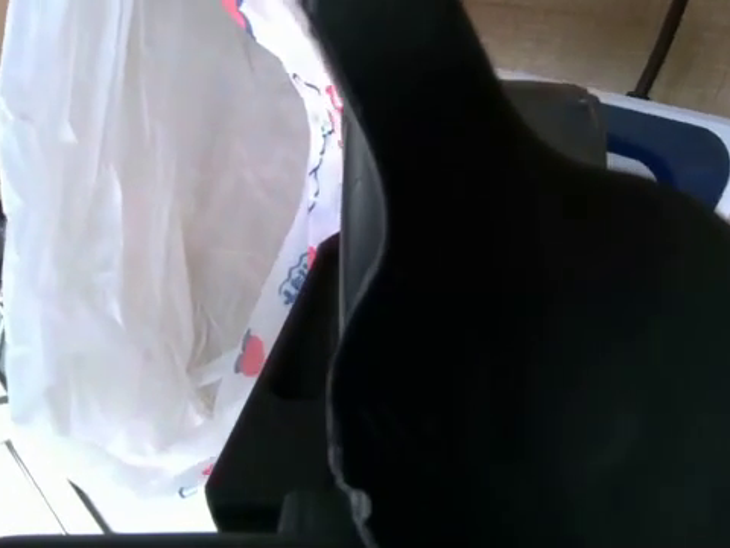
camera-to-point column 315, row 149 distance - 0.24 m
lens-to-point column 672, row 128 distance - 0.12 m
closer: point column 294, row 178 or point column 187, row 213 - point column 294, row 178
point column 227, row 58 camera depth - 0.33 m
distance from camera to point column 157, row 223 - 0.35 m
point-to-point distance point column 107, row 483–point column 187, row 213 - 0.18 m
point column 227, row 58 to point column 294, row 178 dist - 0.10 m
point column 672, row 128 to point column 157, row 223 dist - 0.31 m
